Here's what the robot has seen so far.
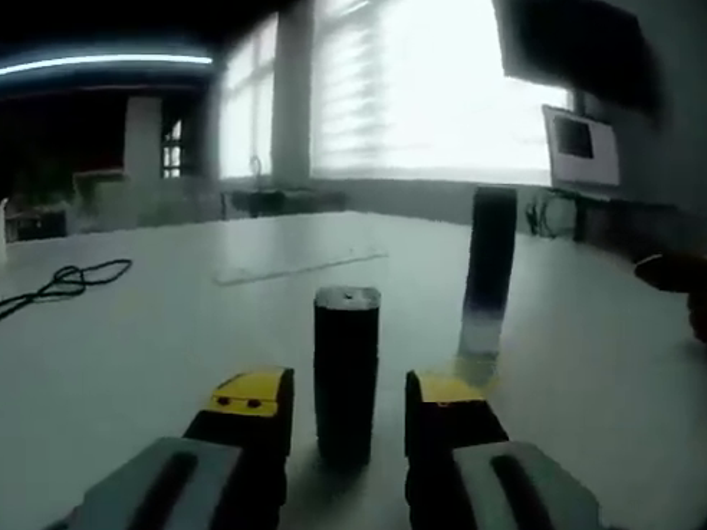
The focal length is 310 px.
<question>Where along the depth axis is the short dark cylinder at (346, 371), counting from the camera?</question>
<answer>104 mm</answer>
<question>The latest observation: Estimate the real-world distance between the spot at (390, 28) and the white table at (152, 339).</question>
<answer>1883 mm</answer>
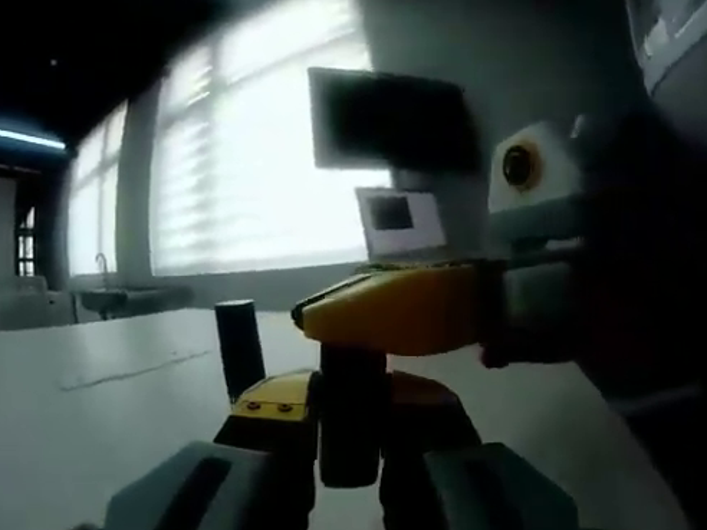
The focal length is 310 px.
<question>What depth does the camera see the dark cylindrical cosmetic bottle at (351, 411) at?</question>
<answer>102 mm</answer>
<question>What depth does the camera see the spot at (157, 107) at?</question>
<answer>1869 mm</answer>
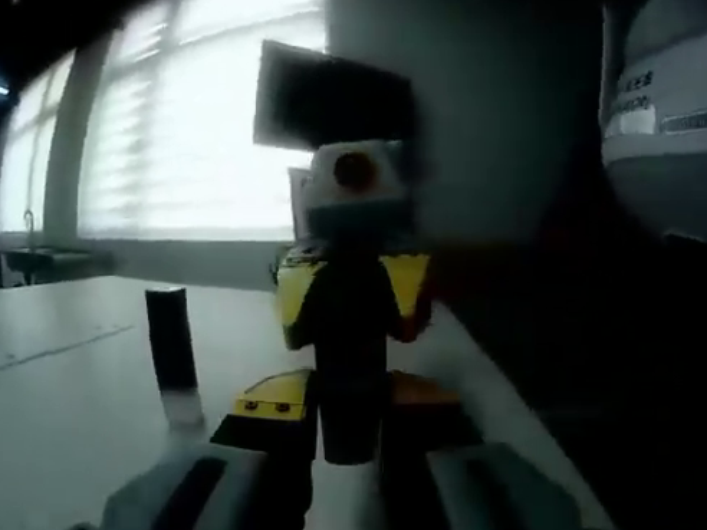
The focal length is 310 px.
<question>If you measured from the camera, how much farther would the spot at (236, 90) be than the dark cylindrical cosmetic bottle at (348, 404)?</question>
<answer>1178 mm</answer>
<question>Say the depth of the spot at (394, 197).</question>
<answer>190 mm</answer>
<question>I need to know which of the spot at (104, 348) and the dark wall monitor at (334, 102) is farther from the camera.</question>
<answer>The dark wall monitor at (334, 102)</answer>
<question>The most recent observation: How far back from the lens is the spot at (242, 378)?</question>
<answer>328 mm</answer>
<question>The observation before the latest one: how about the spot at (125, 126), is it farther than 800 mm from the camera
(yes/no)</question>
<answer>Yes</answer>
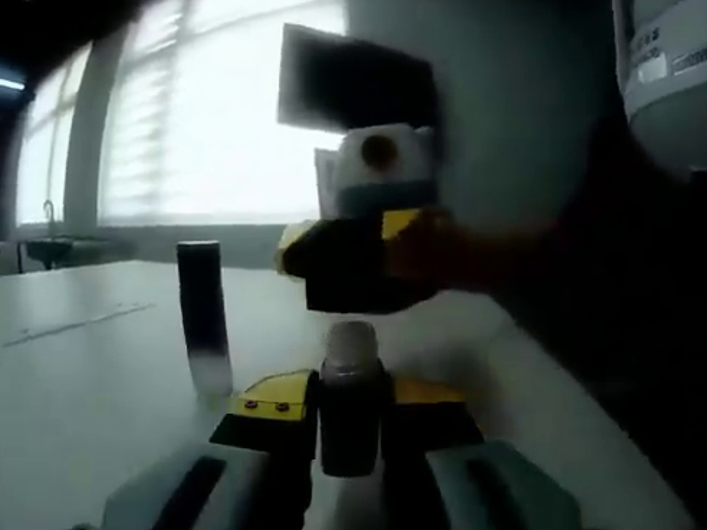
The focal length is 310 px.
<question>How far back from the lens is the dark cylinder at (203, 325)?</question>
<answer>204 mm</answer>
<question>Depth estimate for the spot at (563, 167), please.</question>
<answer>1056 mm</answer>
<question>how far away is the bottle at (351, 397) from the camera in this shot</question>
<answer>100 mm</answer>
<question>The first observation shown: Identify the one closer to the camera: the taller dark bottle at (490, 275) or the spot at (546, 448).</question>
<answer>The spot at (546, 448)</answer>
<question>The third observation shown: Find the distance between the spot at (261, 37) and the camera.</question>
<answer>1238 mm</answer>
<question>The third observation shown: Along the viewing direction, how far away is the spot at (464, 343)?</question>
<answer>434 mm</answer>
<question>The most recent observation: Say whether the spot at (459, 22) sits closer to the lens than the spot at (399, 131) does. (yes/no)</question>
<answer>No</answer>
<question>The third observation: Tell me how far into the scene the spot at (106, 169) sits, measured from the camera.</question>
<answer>1400 mm</answer>
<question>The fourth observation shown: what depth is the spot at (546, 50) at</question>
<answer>964 mm</answer>
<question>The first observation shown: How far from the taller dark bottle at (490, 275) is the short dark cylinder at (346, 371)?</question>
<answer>133 mm</answer>
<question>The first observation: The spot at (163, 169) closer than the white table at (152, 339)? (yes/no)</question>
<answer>No</answer>
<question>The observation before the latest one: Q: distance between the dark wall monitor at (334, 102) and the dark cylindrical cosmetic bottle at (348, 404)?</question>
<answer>1029 mm</answer>
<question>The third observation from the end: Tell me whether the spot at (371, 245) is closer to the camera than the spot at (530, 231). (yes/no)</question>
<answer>No</answer>
